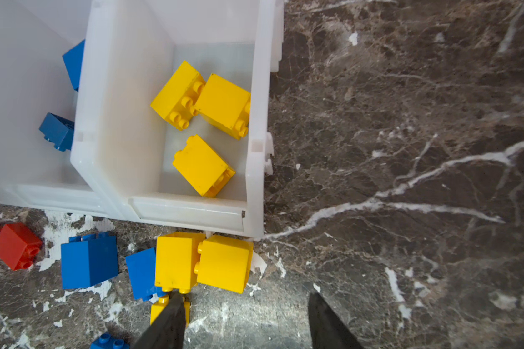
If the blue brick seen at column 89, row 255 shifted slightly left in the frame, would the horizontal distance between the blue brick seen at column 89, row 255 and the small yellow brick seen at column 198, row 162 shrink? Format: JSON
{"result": "no"}

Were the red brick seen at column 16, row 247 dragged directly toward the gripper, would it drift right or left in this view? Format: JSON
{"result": "right"}

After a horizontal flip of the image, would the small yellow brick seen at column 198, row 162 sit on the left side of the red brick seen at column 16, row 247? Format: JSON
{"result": "yes"}

